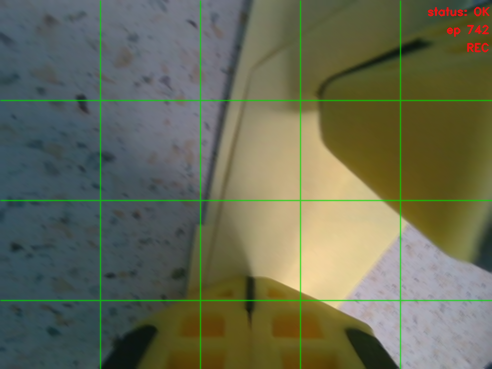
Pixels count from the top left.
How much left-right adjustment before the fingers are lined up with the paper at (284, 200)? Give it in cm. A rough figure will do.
1 centimeter right

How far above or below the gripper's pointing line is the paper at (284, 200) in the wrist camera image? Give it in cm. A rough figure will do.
3 centimeters up

